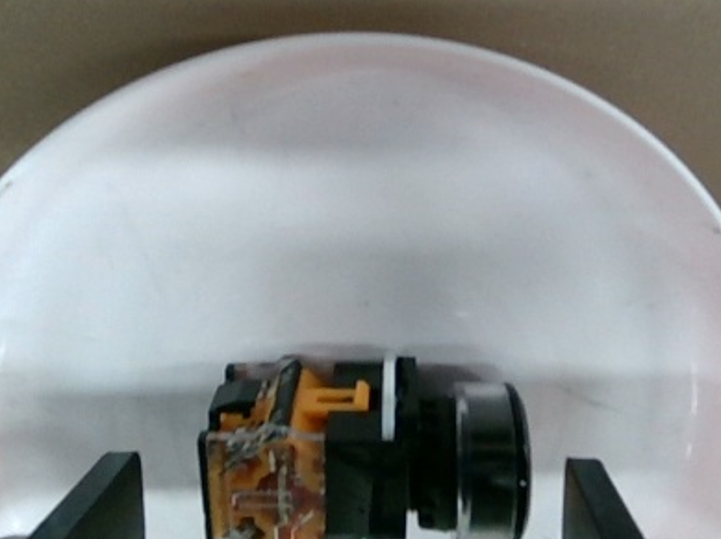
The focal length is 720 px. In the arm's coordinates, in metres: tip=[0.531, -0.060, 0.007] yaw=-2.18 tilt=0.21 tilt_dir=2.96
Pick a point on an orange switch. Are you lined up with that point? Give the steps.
Orange switch: pixel (362, 465)
Going straight down, the gripper lands at: (359, 475)
Error right in the image ≈ 0.001 m
Error up in the image ≈ 0.015 m
Image right, in the arm's axes = (cos(yaw), sin(yaw)) = (cos(-2.18), sin(-2.18)) = (-0.572, -0.820)
Image up, in the arm's axes = (-sin(yaw), cos(yaw)) = (0.820, -0.572)
Move = error right * image right + error up * image up = 0.001 * (-0.572, -0.820) + 0.015 * (0.820, -0.572) = (0.012, -0.009) m
Target = tip + move = (0.531, -0.060) + (0.012, -0.009) = (0.543, -0.069) m
Length of the move = sqrt(0.012^2 + (-0.009)^2) = 0.015 m
Lined up (within 0.02 m)? 0.015 < 0.02, so yes
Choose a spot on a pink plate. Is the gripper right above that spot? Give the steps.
Pink plate: pixel (141, 269)
Going straight down, the gripper lands at: (359, 475)
Error right in the image ≈ -0.045 m
Error up in the image ≈ 0.049 m
Image right, in the arm's axes = (cos(yaw), sin(yaw)) = (cos(-2.18), sin(-2.18)) = (-0.572, -0.820)
Image up, in the arm's axes = (-sin(yaw), cos(yaw)) = (0.820, -0.572)
Move = error right * image right + error up * image up = -0.045 * (-0.572, -0.820) + 0.049 * (0.820, -0.572) = (0.066, 0.009) m
Target = tip + move = (0.531, -0.060) + (0.066, 0.009) = (0.597, -0.051) m
Length of the move = sqrt(0.066^2 + 0.009^2) = 0.067 m
Lined up (within 0.02 m)? 0.067 >= 0.02, so no
